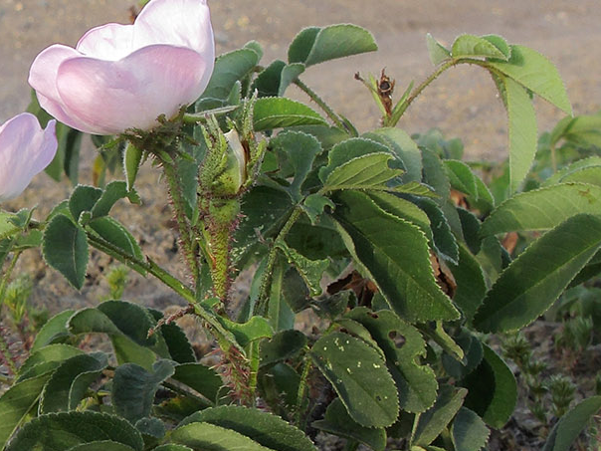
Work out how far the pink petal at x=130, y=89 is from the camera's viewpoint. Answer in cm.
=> Close to 34.9cm.
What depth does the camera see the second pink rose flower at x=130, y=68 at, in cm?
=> 34.5cm from the camera.
